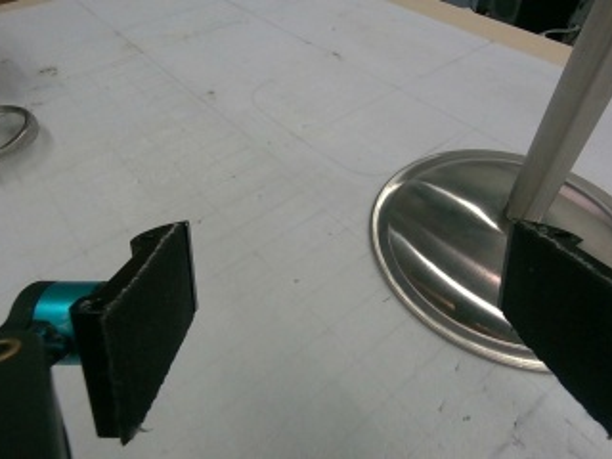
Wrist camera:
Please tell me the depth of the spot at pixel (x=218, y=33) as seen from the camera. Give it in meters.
~0.405 m.
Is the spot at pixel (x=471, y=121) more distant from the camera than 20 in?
No.
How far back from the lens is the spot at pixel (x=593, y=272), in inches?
~2.9 in.
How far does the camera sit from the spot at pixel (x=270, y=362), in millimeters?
~180 mm.
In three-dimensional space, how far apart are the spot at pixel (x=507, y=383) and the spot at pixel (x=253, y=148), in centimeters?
~20.1 cm.
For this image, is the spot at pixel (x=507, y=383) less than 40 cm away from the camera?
Yes.
